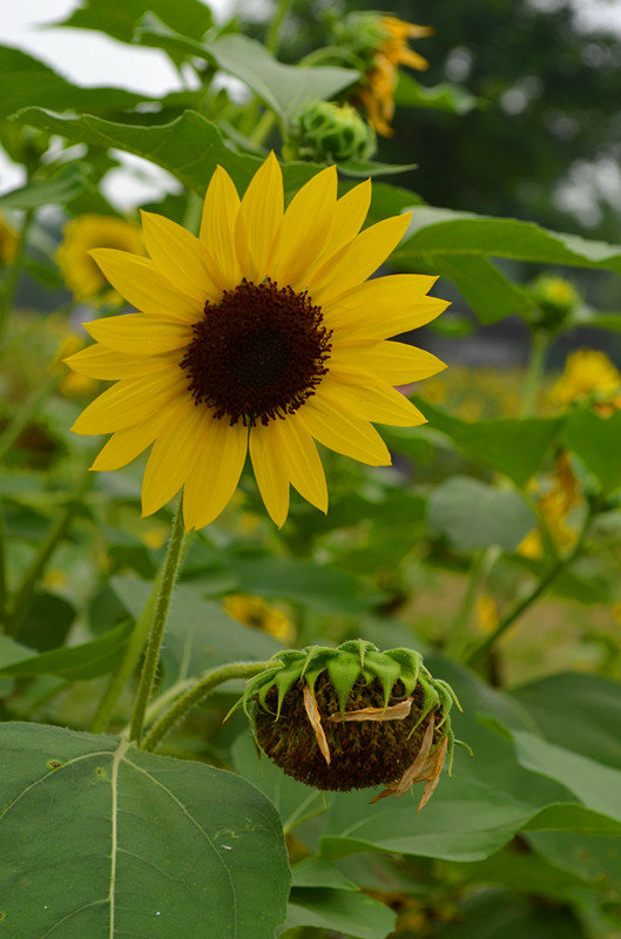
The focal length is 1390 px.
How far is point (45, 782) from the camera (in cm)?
44.1
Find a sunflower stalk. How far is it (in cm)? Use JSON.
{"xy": [157, 623], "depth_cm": 47.2}
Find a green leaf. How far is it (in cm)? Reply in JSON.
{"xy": [167, 146], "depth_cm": 50.7}
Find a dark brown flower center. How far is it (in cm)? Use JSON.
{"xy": [257, 353], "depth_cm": 49.4}
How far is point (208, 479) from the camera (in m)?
0.481
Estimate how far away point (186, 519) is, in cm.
47.0
